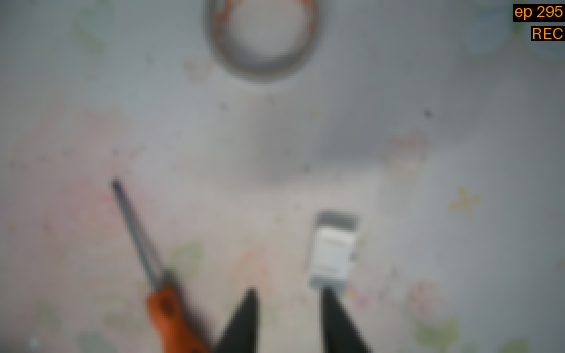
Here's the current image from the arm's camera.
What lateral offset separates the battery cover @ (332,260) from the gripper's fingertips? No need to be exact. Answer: For the battery cover @ (332,260): 4 centimetres to the right.
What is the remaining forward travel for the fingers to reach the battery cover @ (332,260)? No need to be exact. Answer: Something like 7 centimetres.
